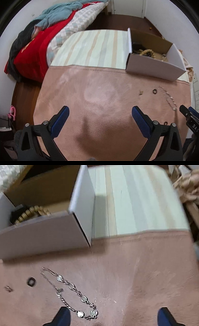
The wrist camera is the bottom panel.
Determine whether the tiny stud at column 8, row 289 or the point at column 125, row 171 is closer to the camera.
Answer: the tiny stud at column 8, row 289
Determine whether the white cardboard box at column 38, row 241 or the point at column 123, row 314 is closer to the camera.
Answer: the point at column 123, row 314
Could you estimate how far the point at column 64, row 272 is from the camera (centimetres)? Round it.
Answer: 19 centimetres
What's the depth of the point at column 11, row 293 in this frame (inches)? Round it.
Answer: 8 inches
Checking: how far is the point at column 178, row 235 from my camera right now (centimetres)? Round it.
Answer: 18 centimetres
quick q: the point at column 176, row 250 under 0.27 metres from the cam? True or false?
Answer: true
